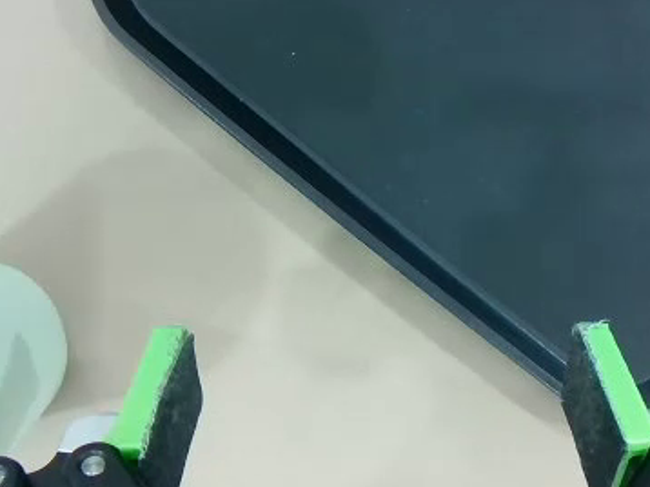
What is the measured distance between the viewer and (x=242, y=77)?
0.254 metres

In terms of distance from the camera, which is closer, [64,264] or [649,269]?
[64,264]

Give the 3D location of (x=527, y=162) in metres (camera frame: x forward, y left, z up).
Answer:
(0.268, -0.086, 0.034)

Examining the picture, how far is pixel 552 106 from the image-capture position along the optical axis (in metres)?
0.270

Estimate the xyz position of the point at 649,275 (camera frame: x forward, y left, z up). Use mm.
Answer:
(275, -148, -16)

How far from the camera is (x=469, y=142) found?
0.265m

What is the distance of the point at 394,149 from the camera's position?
0.261 metres

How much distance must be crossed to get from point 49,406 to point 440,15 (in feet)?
0.756

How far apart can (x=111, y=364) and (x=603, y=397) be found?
19.8cm

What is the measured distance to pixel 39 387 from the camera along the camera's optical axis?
20.8 centimetres

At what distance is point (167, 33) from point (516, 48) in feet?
0.487

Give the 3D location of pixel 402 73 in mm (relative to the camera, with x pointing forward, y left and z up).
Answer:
(262, -31, 70)

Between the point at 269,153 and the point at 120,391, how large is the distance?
0.112 metres

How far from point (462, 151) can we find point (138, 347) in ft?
0.504

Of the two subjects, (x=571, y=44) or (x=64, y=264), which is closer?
(x=64, y=264)

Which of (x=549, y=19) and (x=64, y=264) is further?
(x=549, y=19)

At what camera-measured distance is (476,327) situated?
250 mm

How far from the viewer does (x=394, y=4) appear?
10.30 inches

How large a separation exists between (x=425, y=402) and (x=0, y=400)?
16.9cm

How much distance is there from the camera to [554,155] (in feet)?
0.884

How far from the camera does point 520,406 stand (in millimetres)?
271
